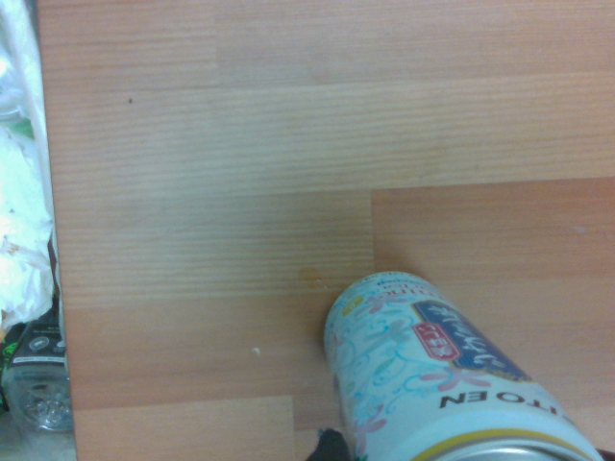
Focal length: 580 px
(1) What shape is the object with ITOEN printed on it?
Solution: It is a cylinder.
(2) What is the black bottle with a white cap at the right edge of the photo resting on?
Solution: There is no such bottle at the right edge; a clear bottle with a dark label is at the lower left.
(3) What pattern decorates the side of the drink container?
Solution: Flowers and curling vines
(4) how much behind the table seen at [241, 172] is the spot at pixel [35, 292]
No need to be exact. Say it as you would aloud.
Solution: six inches
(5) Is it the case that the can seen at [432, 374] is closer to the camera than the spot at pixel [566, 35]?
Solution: yes
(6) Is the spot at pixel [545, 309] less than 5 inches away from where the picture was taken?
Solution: no
